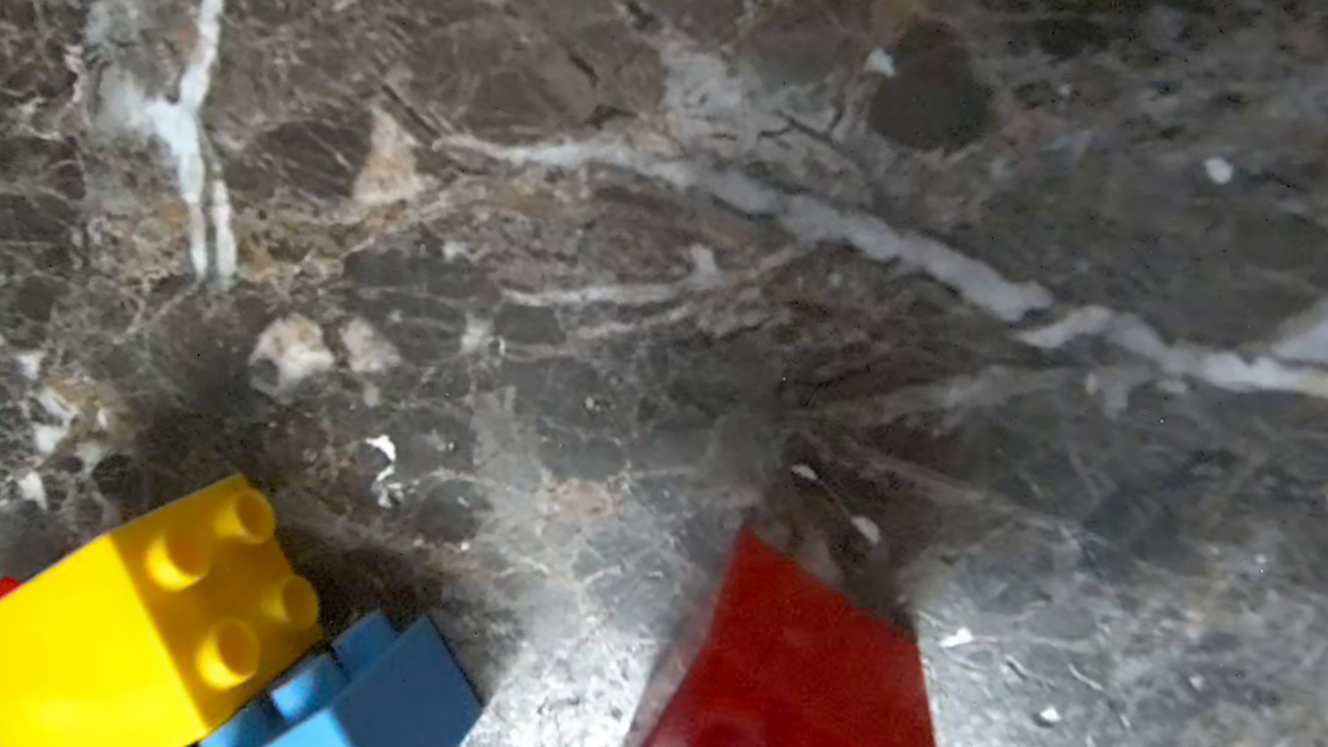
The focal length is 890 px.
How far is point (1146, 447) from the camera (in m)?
0.13
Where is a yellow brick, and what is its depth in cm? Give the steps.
Position in the image: (140, 642)
Edges: (89, 544), (192, 743)
Size in the image = sqrt((192 - 89)**2 + (743 - 544)**2) = 224 px
True size ~ 3.1 cm
Depth = focal length * true size / size in the image = 890 * 3.1 / 224 = 12.3 cm
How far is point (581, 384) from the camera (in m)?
0.14
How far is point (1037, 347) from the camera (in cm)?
12.8
